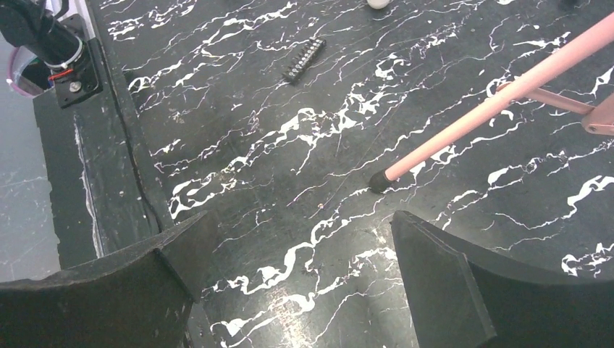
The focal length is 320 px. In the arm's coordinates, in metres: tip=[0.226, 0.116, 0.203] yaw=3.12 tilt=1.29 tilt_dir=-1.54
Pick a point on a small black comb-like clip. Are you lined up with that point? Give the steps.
Small black comb-like clip: pixel (303, 59)
Where the gripper would land if it went straight down: (334, 269)
Offset right in the image ≈ -0.027 m
Offset up in the image ≈ 0.268 m
Image right, in the arm's axes = (cos(yaw), sin(yaw)) = (cos(3.12), sin(3.12)) = (-1.000, 0.022)
Image up, in the arm's axes = (-sin(yaw), cos(yaw)) = (-0.022, -1.000)
Move = offset right × image right + offset up × image up = -0.027 × (-1.000, 0.022) + 0.268 × (-0.022, -1.000) = (0.021, -0.269) m
Target = tip + move = (0.226, 0.116) + (0.021, -0.269) = (0.247, -0.153) m
Length of the move = √(0.021² + (-0.269)²) = 0.270 m
Lined up (within 0.02 m)? 0.270 ≥ 0.02, so no
